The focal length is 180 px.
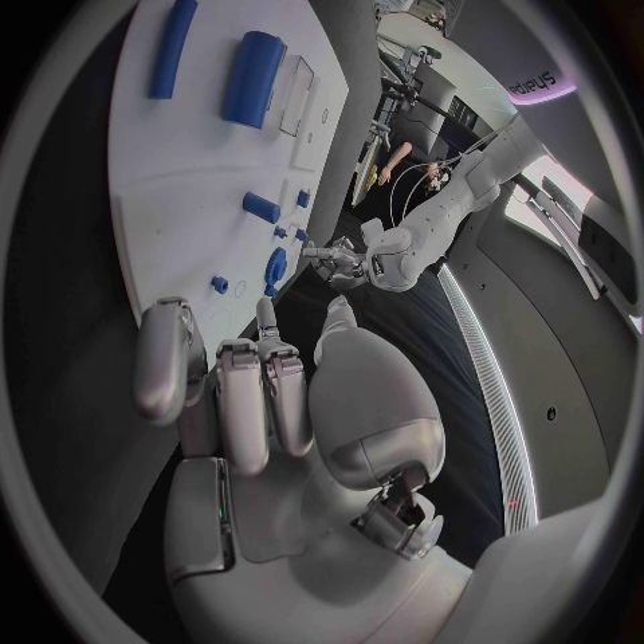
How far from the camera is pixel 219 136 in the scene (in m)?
0.10

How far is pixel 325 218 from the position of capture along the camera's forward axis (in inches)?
22.10

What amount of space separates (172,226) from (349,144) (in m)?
0.54

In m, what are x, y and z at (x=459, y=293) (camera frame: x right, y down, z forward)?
(1.960, -0.313, 2.030)

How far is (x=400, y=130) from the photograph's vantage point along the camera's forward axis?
1113mm

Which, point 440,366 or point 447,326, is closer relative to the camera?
point 440,366

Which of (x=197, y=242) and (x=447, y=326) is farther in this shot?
(x=447, y=326)

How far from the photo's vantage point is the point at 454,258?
2520mm

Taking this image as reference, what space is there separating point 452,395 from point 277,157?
1.41 meters

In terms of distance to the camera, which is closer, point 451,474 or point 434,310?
point 451,474

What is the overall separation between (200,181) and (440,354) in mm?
1587

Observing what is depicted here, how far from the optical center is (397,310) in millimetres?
1408

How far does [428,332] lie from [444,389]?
0.48 meters

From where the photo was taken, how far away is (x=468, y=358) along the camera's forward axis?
53.87 inches

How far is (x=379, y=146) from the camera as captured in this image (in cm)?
139.8

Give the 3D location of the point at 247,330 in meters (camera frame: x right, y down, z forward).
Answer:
(-0.132, 0.014, 0.331)

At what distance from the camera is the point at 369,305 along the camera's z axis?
4.263 ft

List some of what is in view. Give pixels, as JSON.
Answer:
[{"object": "peg", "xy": [172, 46]}, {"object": "cylinder", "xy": [252, 79]}]
